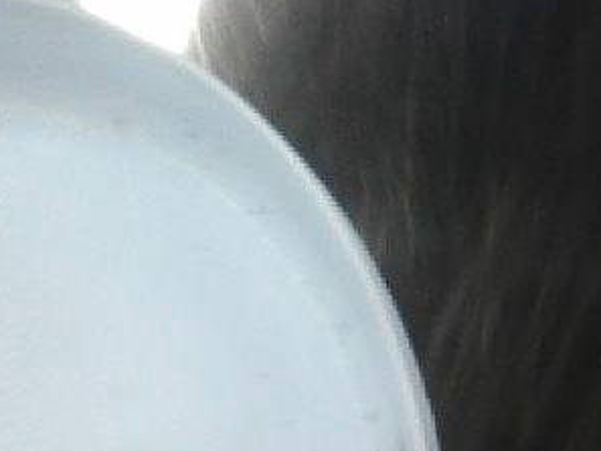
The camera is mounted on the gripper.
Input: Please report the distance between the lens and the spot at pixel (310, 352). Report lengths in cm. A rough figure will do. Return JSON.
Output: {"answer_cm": 15}
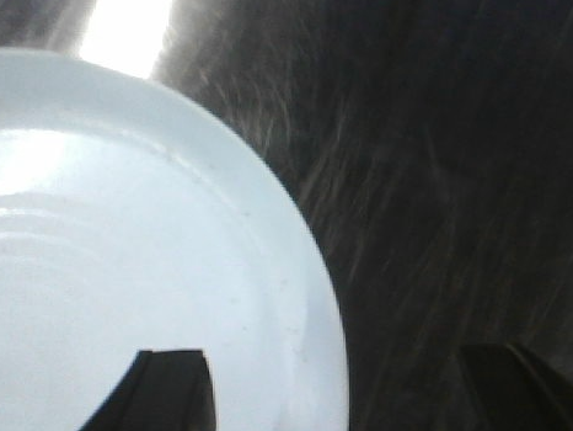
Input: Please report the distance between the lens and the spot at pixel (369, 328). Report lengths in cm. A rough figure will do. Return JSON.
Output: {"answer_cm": 18}
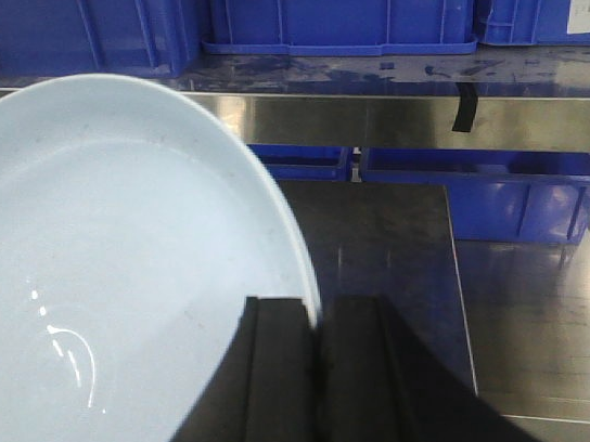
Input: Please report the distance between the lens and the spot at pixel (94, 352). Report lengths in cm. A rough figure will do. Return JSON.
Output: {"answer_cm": 17}
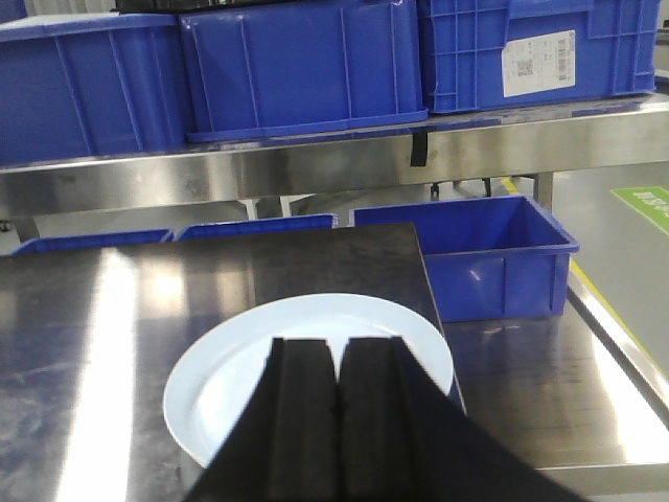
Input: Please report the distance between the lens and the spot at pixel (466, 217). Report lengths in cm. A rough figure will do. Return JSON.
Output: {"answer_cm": 125}
